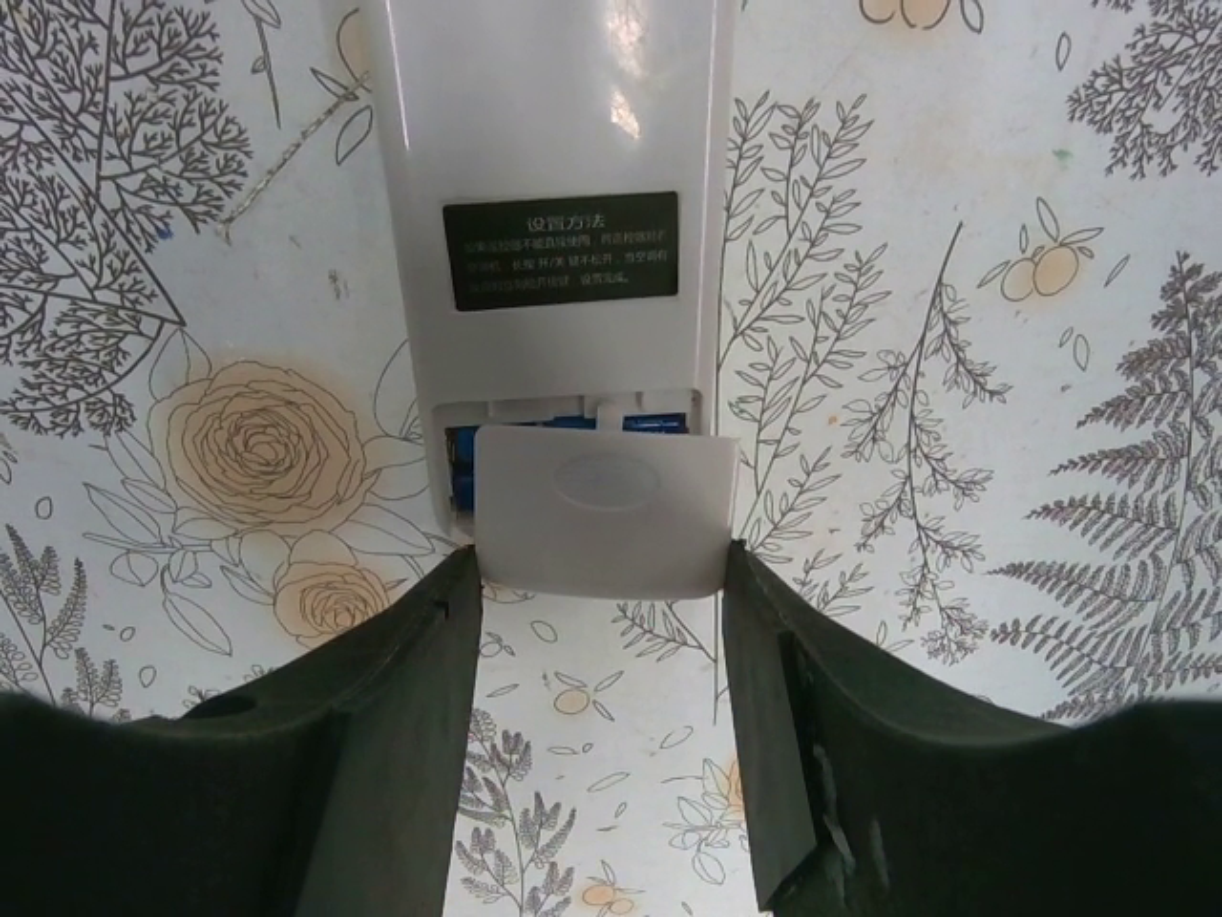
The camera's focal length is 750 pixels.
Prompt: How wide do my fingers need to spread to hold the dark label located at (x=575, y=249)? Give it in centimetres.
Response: I'd estimate 1.6 cm.

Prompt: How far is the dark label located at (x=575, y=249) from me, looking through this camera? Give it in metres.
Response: Estimated at 0.120 m.

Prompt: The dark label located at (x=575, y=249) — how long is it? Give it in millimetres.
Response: Probably 36 mm.

